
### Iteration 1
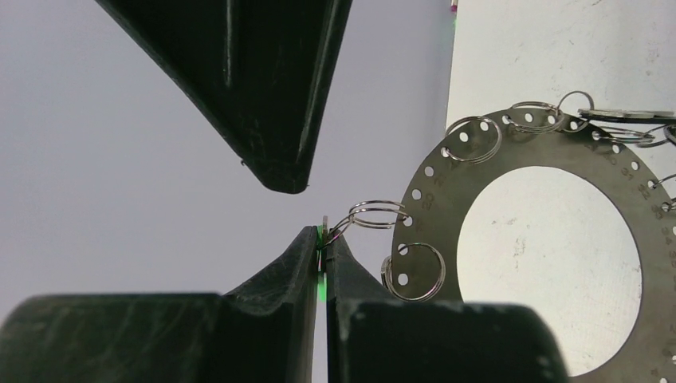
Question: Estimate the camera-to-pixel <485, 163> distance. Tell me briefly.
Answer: About 144 mm from the camera.

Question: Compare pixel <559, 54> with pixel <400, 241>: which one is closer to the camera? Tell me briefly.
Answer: Pixel <400, 241> is in front.

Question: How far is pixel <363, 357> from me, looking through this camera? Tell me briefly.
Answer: Roughly 30 mm.


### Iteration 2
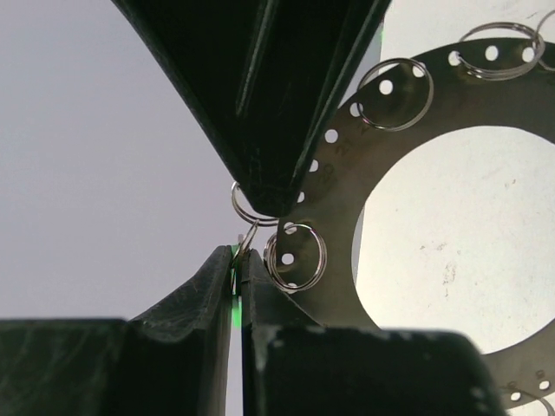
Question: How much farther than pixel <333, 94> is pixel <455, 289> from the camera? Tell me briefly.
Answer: Estimated 308 mm.

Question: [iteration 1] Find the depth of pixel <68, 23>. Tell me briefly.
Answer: Looks like 492 mm.


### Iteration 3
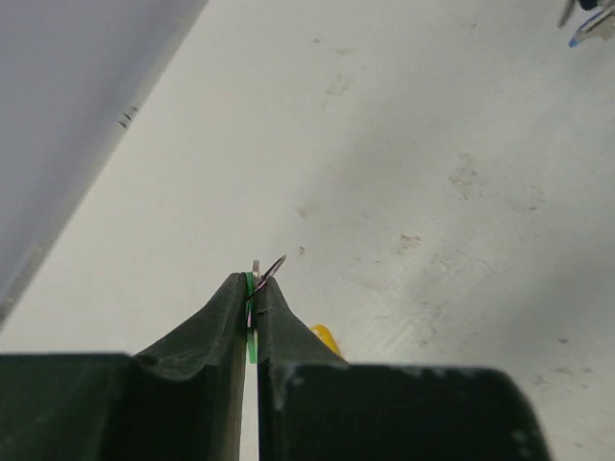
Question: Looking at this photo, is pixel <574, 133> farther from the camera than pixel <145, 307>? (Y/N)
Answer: N

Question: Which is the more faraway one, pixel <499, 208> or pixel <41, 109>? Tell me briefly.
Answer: The more distant is pixel <41, 109>.

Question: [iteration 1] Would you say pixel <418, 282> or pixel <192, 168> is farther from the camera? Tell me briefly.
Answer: Pixel <192, 168> lies farther out.

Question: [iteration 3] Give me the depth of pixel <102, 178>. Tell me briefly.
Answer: 506 mm.

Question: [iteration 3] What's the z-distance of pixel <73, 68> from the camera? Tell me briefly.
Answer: Approximately 454 mm.

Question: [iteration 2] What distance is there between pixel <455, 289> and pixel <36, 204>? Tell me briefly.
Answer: Around 545 mm, point to point.

